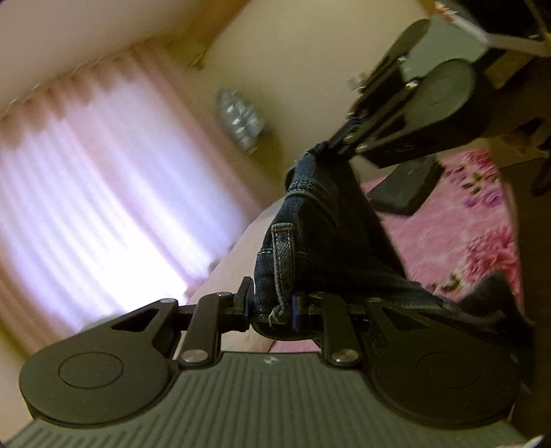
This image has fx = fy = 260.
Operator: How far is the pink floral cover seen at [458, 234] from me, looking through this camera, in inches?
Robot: Roughly 24.5 inches.
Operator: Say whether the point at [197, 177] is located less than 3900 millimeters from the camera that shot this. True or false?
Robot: true
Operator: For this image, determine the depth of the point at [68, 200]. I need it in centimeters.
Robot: Roughly 123.3 centimeters.
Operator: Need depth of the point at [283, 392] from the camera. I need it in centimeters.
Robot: That's 5.0 centimeters.
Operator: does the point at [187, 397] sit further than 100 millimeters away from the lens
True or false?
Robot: false
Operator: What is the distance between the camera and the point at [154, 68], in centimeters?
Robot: Somewhere near 140.1 centimeters.
